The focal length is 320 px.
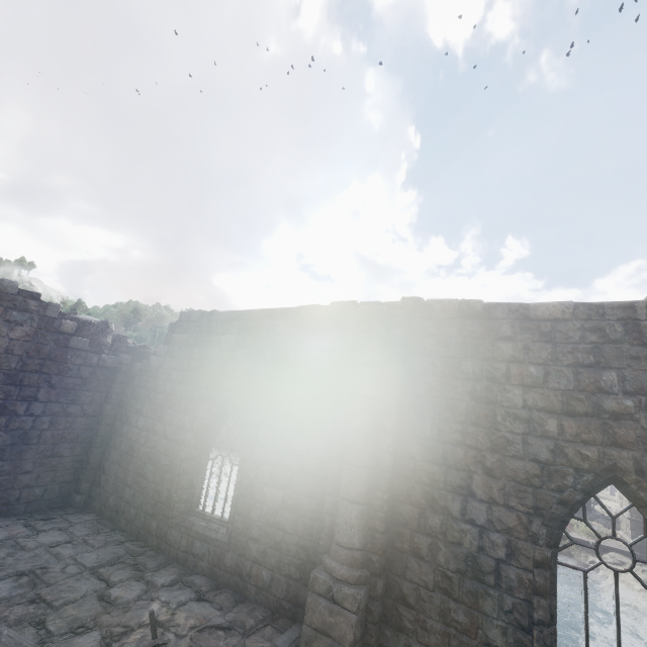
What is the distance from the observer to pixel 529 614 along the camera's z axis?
197 inches

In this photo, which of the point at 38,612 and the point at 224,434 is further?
the point at 224,434

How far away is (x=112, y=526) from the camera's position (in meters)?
9.71

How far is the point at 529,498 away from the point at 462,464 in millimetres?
1090

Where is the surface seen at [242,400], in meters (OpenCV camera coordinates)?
(-2.21, 2.10, 8.79)

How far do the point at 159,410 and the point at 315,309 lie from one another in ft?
20.6

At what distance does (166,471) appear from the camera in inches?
372

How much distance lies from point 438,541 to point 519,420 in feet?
8.64

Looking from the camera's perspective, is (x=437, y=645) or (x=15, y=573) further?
(x=15, y=573)

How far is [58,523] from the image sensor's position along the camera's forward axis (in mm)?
9344

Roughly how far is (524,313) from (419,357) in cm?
214

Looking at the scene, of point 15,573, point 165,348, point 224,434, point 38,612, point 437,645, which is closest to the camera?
point 437,645

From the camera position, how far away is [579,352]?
18.4 feet

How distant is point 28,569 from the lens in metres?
7.23

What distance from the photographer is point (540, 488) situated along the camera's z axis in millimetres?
5367

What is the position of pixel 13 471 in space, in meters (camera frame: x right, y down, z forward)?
(-8.96, 4.28, 9.35)

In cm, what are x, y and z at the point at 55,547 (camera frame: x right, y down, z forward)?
(-681, 568, 820)

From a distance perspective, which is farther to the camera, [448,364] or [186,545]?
[186,545]

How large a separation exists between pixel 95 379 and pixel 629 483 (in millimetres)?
13956

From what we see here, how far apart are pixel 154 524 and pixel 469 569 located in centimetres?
825

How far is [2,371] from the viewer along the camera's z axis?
910cm

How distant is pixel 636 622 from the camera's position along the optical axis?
1866 cm

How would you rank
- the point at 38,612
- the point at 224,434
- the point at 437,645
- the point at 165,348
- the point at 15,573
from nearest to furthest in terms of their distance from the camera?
1. the point at 437,645
2. the point at 38,612
3. the point at 15,573
4. the point at 165,348
5. the point at 224,434
